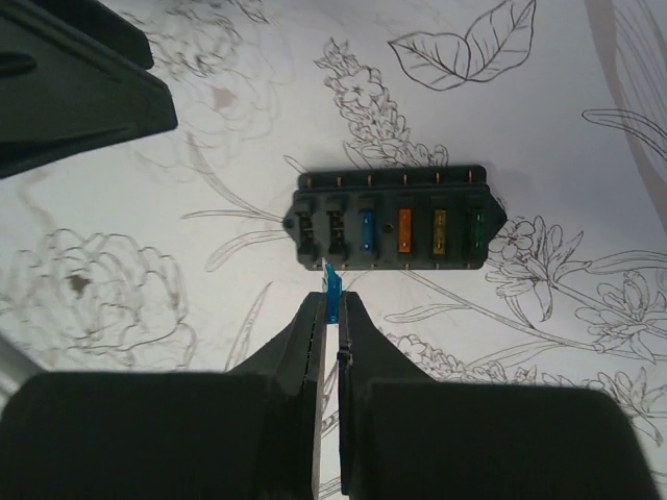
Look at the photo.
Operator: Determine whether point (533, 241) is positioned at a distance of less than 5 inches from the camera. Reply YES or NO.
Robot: NO
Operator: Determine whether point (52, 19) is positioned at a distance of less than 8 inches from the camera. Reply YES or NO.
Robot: YES
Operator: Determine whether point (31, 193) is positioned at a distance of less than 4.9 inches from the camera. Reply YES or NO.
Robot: NO
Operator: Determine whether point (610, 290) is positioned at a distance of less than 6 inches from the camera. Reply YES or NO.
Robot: NO
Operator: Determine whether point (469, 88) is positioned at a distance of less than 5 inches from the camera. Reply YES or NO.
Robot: NO
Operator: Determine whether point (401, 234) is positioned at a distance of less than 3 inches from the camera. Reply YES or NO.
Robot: NO
